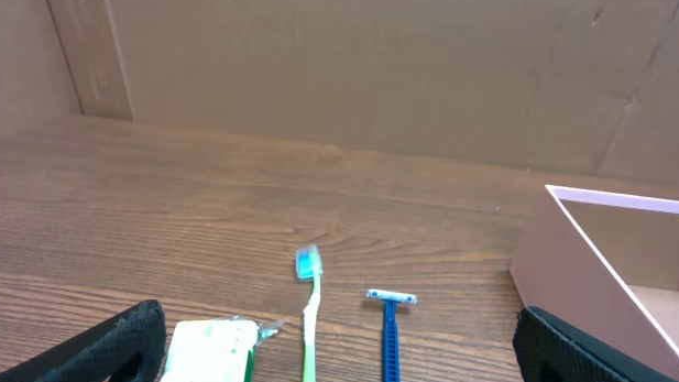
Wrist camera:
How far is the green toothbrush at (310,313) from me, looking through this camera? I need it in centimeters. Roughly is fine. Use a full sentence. The distance from the camera to the green toothbrush at (310,313) is 30 cm.
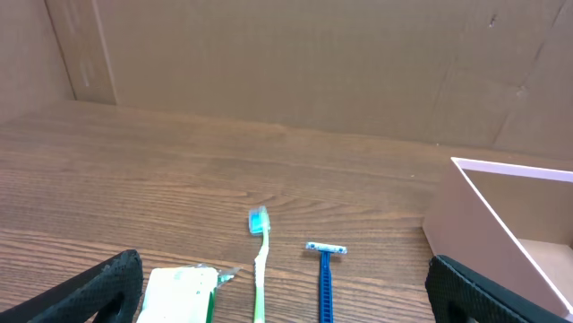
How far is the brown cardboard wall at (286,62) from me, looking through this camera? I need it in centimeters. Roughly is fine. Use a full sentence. The distance from the camera to the brown cardboard wall at (286,62) is 55 cm.
